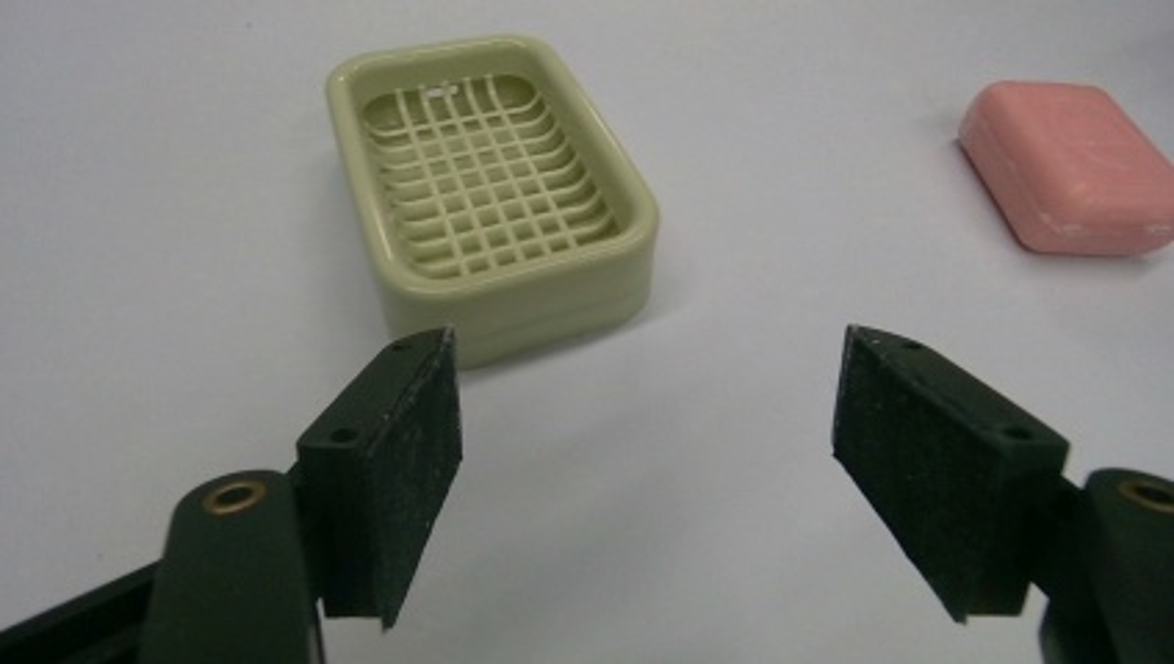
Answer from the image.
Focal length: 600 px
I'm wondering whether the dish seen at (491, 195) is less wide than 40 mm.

No

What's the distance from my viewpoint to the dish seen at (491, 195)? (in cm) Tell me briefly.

Seen from the camera, the dish seen at (491, 195) lies at a depth of 20.1 cm.

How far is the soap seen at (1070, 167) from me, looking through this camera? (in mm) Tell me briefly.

In camera coordinates, the soap seen at (1070, 167) has a depth of 214 mm.

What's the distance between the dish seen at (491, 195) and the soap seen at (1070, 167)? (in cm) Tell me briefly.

distance from the dish seen at (491, 195) to the soap seen at (1070, 167) is roughly 20.6 cm

